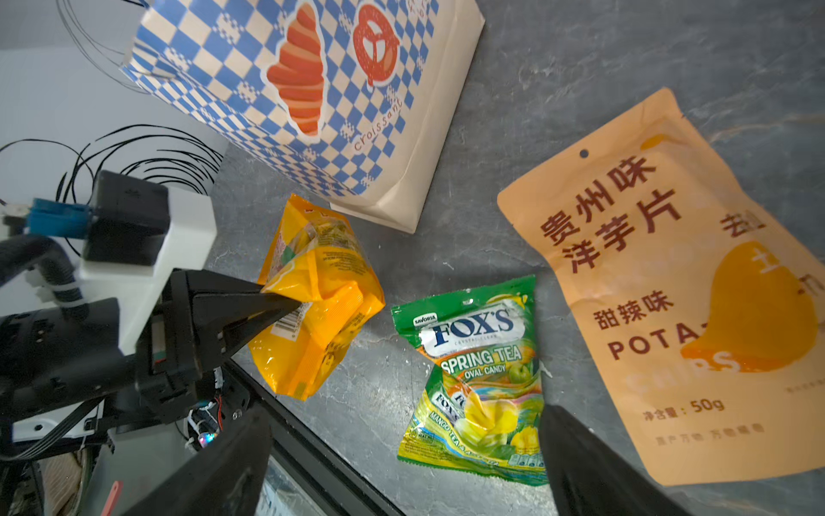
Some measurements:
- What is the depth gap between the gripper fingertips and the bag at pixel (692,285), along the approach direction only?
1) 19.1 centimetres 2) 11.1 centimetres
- 2
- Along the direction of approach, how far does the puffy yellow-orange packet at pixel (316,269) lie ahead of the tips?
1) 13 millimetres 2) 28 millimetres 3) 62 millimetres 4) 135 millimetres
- 4
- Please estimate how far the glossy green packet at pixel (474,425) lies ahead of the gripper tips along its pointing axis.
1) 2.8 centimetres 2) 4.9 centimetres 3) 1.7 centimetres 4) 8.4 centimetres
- 4
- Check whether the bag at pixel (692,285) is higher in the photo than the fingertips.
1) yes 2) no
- 1
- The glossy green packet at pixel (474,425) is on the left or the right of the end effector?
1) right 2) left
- 1
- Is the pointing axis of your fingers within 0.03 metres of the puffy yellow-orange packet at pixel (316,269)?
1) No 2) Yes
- 1
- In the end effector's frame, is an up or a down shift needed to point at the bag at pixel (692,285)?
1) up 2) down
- 2
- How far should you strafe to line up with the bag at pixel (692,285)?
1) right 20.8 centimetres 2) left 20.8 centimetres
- 1
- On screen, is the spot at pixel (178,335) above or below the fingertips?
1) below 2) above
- 2
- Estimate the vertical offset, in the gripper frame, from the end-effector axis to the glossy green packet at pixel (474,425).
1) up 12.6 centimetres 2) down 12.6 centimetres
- 2
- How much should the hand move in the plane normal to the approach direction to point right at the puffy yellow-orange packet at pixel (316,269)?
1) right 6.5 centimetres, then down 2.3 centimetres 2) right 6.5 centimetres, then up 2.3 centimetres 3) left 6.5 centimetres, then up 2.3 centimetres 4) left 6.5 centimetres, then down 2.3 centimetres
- 4
